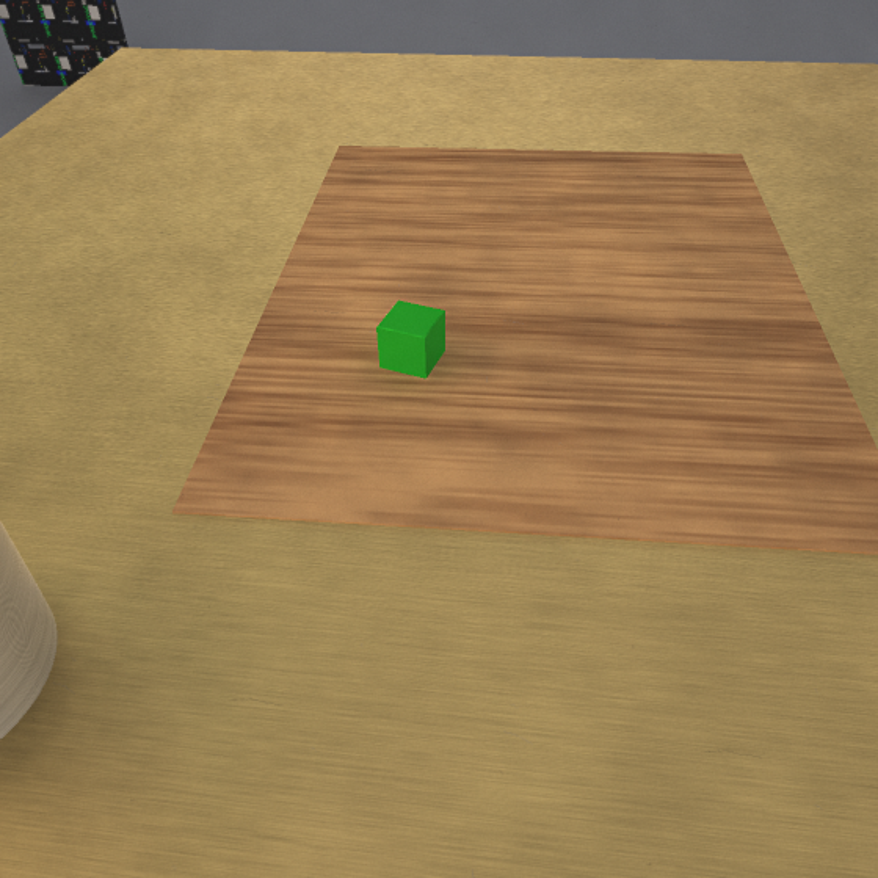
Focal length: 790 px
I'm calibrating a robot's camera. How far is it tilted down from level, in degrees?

~43°

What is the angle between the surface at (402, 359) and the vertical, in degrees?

~0°

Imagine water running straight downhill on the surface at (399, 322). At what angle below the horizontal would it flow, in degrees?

~1°

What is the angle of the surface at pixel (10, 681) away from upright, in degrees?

~1°

